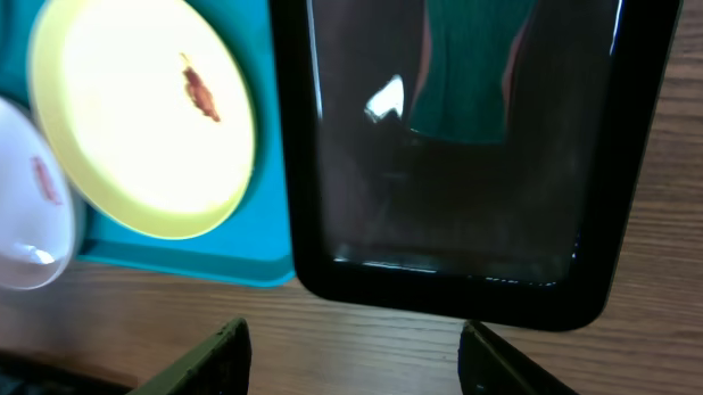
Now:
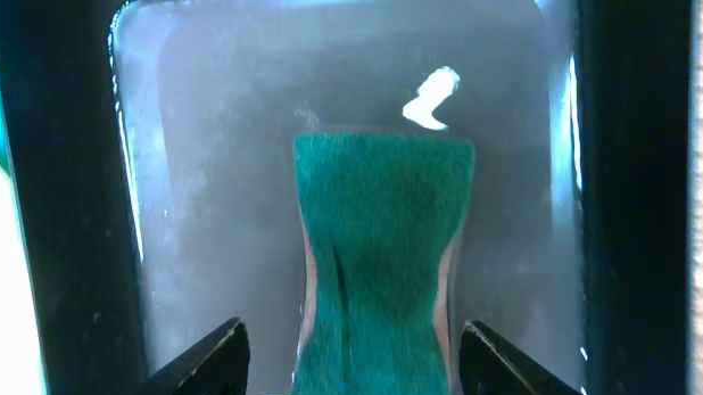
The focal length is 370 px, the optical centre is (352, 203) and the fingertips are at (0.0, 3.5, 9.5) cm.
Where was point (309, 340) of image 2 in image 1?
[424, 87]
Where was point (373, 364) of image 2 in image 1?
[462, 98]
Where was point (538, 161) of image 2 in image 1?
out of view
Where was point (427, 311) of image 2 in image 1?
[499, 72]
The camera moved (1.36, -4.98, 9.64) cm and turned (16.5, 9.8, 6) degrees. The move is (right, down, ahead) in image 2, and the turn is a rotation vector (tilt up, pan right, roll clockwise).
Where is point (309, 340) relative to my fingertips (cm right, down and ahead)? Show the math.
Match in image 1: (424, 87)
Lens distortion: small
With the camera's turn undone = (424, 87) rotated by (-16.5, -9.8, -6) degrees = (351, 195)
Shift in y = 195 - 340 = -145 px
Pixels from centre = 195 - 203 = -8 px
Depth = (focal length * move down - pixels from centre * move ahead) / shift = (370 * (-4.98) - (-8) * 9.64) / (-145) = (-1842.6 - (-77.12)) / (-145) = -1765.48 / (-145) = 12.2 cm
Right of the camera = (x - centre x) * depth / focal length = (309 - 352) * 12.2 / 370 = -1.4 cm
Down from the camera = (y - centre y) * depth / focal length = (340 - 203) * 12.2 / 370 = 4.5 cm
Offset = (right, down, depth) - fingertips = (-1.4, 4.5, 12.2) - (0.0, 3.5, 9.5) = (-1.4, 1.0, 2.7) cm
Between the fingers? no
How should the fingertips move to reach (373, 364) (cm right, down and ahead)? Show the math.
Match in image 1: (462, 98)
Lens distortion: small
With the camera's turn undone = (462, 98) rotated by (-16.5, -9.8, -6) degrees = (387, 202)
Shift in y = 202 - 364 = -162 px
Pixels from centre = 202 - 203 = -1 px
Depth = (focal length * move down - pixels from centre * move ahead) / shift = (370 * (-4.98) - (-1) * 9.64) / (-162) = (-1842.6 - (-9.64)) / (-162) = -1832.96 / (-162) = 11.3 cm
Right of the camera = (x - centre x) * depth / focal length = (373 - 352) * 11.3 / 370 = 0.6 cm
Down from the camera = (y - centre y) * depth / focal length = (364 - 203) * 11.3 / 370 = 4.9 cm
Offset = (right, down, depth) - fingertips = (0.6, 4.9, 11.3) - (0.0, 3.5, 9.5) = (0.6, 1.4, 1.8) cm
Between the fingers? no
